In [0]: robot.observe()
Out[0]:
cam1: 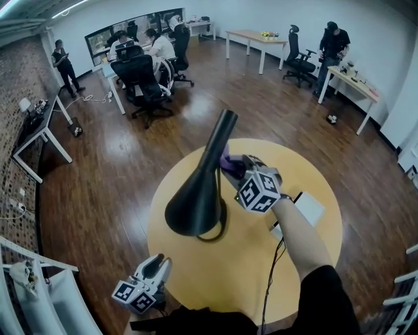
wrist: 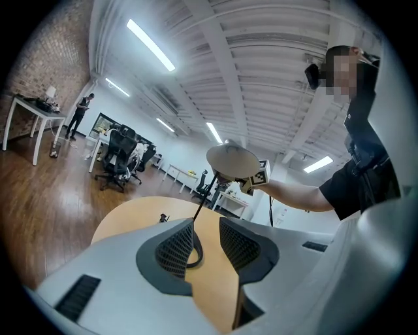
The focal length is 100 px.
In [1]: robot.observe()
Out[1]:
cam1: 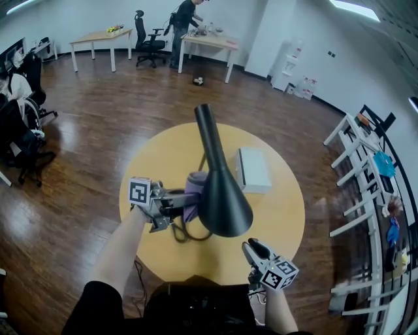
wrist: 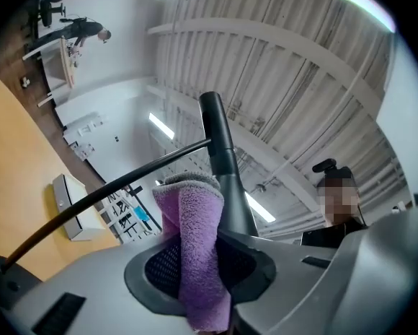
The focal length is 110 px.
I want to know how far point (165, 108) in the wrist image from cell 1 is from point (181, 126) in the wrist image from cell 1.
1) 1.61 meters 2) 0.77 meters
2) 0.77 meters
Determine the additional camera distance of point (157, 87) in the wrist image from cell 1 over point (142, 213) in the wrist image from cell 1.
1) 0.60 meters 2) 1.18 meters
1) 0.60 meters
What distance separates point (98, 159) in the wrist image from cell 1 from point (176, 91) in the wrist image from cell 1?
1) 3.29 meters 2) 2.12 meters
1) 3.29 meters
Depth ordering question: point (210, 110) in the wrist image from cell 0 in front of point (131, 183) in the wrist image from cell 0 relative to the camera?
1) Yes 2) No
2) No
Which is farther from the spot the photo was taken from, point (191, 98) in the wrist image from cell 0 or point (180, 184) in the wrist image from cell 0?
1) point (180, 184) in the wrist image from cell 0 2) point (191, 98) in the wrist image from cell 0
1) point (180, 184) in the wrist image from cell 0
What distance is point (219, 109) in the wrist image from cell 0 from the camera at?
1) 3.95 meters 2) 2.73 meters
2) 2.73 meters
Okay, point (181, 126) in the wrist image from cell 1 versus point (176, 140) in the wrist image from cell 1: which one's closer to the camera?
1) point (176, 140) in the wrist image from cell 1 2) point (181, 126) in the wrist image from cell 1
2) point (181, 126) in the wrist image from cell 1
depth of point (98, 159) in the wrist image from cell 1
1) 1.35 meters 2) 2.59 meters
2) 2.59 meters
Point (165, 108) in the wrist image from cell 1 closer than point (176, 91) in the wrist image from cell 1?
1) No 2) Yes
1) No
